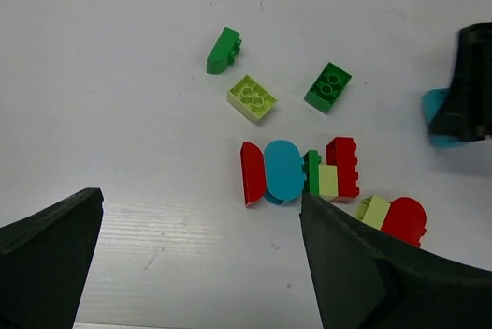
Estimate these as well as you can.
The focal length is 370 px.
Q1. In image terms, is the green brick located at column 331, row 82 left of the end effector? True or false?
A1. False.

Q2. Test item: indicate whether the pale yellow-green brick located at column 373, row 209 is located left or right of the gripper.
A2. Right.

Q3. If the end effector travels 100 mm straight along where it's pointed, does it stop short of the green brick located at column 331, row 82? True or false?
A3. True.

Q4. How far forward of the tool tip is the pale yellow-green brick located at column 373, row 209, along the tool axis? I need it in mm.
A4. 112 mm.

